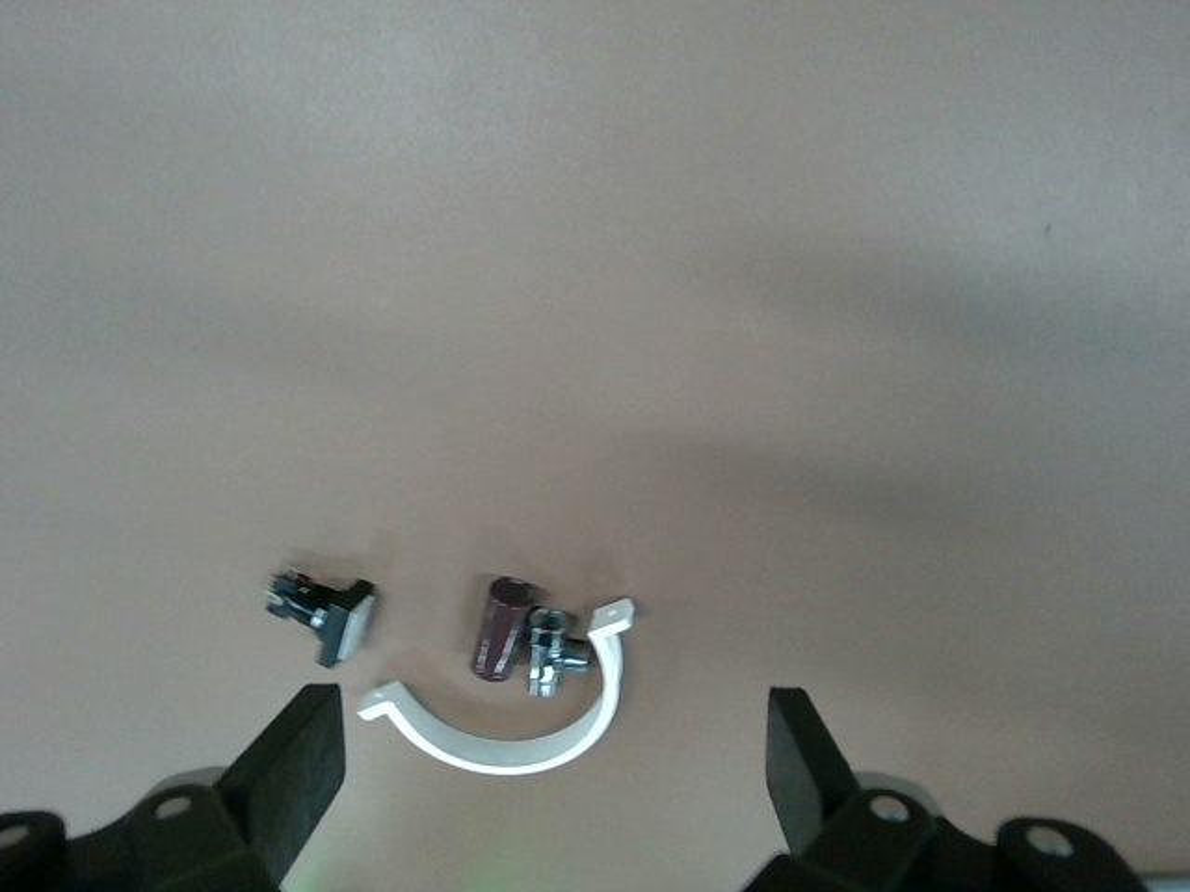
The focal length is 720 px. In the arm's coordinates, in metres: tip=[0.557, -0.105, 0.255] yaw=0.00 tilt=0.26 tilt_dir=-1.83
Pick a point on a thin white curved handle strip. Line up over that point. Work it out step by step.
Thin white curved handle strip: at (456, 747)
Spot straight below the gripper: (613, 408)
Error right in the picture ≈ -0.112 m
Error up in the picture ≈ -0.240 m
Picture right, in the arm's axes = (cos(yaw), sin(yaw)) = (cos(0.00), sin(0.00)) = (1.000, 0.000)
Picture up, in the arm's axes = (-sin(yaw), cos(yaw)) = (0.000, 1.000)
Move = error right * picture right + error up * picture up = -0.112 * (1.000, 0.000) + (-0.240) * (0.000, 1.000) = (-0.112, -0.240) m
Goal = tip + move = (0.557, -0.105) + (-0.112, -0.240) = (0.445, -0.345) m
Distance to move = sqrt((-0.112)^2 + (-0.240)^2) = 0.265 m
Lined up already (within 0.02 m)? 0.265 >= 0.02, so no
